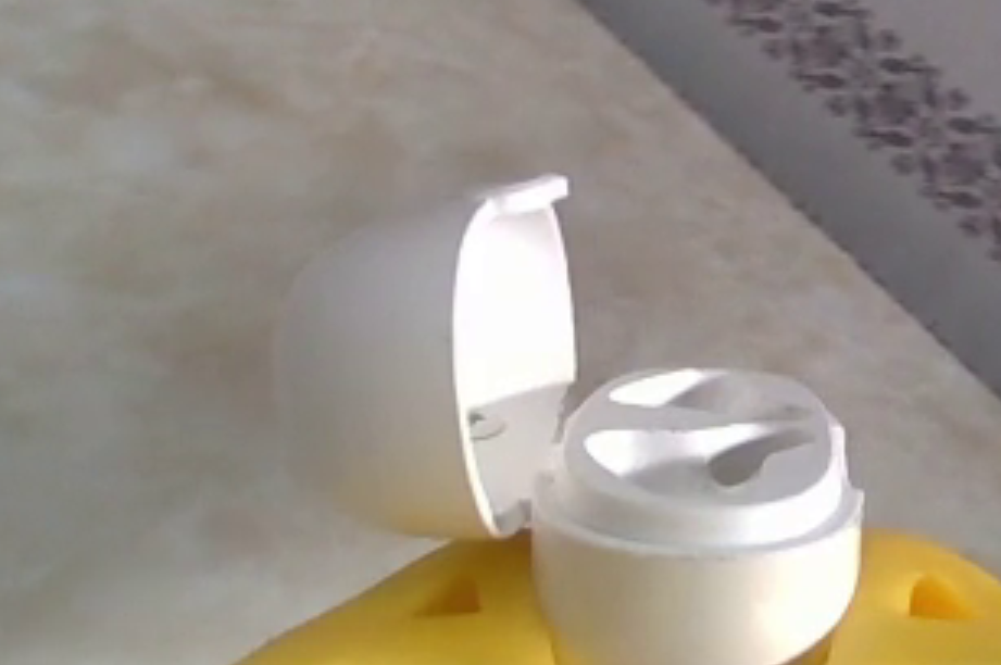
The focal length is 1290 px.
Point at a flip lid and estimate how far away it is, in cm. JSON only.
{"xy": [422, 356], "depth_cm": 7.5}
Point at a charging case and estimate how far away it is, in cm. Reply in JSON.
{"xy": [692, 585], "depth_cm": 7.2}
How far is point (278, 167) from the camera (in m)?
0.525
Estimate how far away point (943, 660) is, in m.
0.073
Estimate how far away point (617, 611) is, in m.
0.074
